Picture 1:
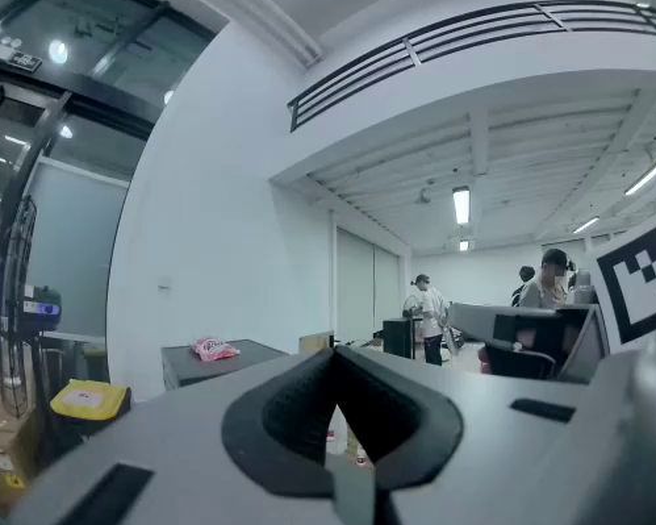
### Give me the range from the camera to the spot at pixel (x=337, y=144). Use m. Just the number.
1.44

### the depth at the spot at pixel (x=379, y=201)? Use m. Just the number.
2.94

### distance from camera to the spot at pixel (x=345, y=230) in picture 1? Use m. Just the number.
3.36

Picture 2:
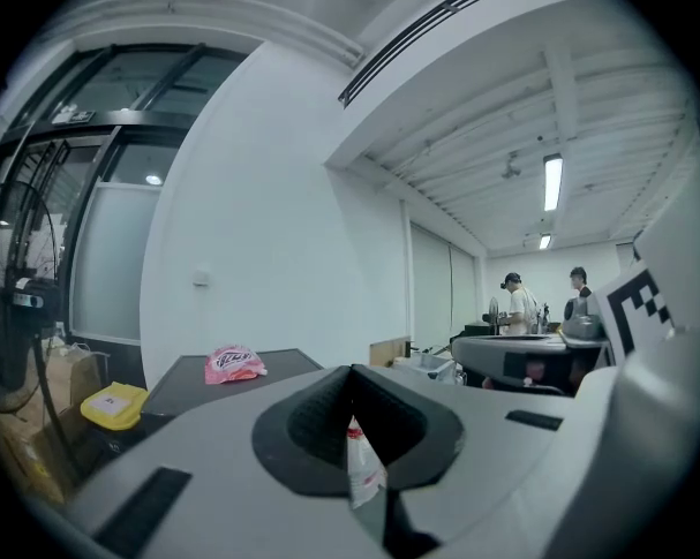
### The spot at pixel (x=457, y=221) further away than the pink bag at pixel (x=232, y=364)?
Yes

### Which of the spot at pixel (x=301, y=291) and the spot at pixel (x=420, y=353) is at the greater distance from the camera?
spot at pixel (x=420, y=353)

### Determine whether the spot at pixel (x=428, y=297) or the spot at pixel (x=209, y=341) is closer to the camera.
spot at pixel (x=209, y=341)

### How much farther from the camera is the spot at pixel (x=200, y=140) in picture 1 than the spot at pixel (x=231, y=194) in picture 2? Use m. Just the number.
0.38

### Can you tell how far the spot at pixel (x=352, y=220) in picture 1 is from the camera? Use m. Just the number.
3.13

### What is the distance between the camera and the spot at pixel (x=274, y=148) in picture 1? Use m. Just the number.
1.96

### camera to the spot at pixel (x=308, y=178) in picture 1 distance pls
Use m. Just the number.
2.30

